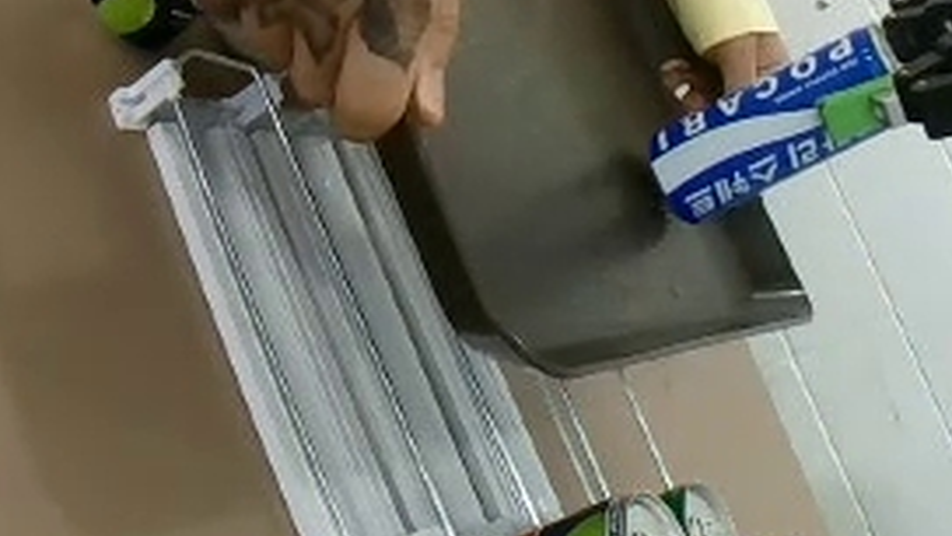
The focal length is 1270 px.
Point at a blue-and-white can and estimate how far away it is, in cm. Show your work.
Pixel: (789, 124)
Opposite edges: (663, 186), (891, 72)
Apparent size = √((891 - 663)² + (186 - 72)²) = 255 px
Actual size ≈ 12.8 cm
Depth = focal length × actual size / apparent size = 1270 × 12.8 / 255 = 63.7 cm
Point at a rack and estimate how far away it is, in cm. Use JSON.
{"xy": [400, 450], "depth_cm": 63.5}
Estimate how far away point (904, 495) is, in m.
1.97
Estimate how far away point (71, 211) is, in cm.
51.5
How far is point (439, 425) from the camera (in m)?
0.67
